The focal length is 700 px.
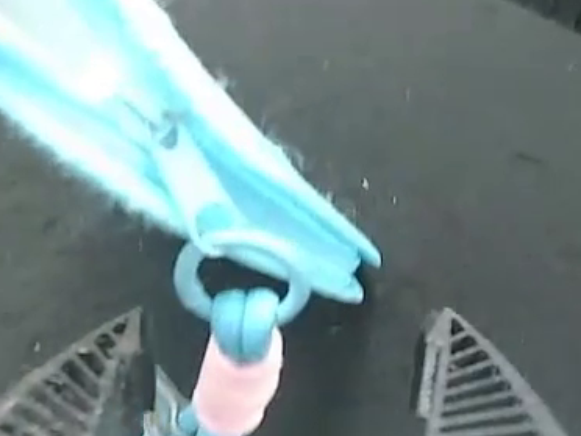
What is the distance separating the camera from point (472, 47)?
15.97 inches

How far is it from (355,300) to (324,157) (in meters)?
0.081

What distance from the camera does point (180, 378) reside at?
248 mm

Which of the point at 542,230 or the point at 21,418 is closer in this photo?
the point at 21,418

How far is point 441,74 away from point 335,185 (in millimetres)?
109

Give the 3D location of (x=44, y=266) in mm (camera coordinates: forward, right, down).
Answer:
(265, -95, 19)

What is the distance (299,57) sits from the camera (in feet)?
1.225

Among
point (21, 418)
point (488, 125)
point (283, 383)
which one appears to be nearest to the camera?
point (21, 418)

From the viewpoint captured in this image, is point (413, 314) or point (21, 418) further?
point (413, 314)

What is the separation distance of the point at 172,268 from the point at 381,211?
9.8 cm

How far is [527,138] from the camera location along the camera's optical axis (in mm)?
364

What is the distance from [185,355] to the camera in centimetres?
25.4

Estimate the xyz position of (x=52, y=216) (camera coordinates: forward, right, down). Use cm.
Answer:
(28.0, -9.7, -0.1)

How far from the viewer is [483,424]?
102 mm

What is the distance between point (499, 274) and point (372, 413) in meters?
0.090

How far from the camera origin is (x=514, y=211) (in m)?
0.330

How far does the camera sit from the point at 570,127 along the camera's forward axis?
0.376 metres
